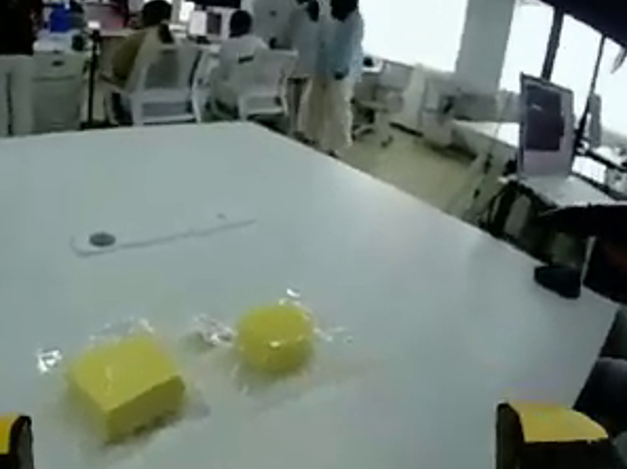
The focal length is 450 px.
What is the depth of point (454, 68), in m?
4.917
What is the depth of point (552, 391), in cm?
43.6
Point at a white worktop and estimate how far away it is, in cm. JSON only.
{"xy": [275, 231], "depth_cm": 74.4}
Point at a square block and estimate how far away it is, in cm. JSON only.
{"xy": [125, 385], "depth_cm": 34.6}
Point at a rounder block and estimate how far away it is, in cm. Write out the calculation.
Position in the image: (275, 336)
Edges: (235, 340), (313, 340)
Size in the image = 313 - 235 = 78 px
Real size ≈ 8.1 cm
Depth = focal length · real size / size in the image = 450 · 8.1 / 78 = 46.7 cm
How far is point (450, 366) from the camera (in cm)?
47.7
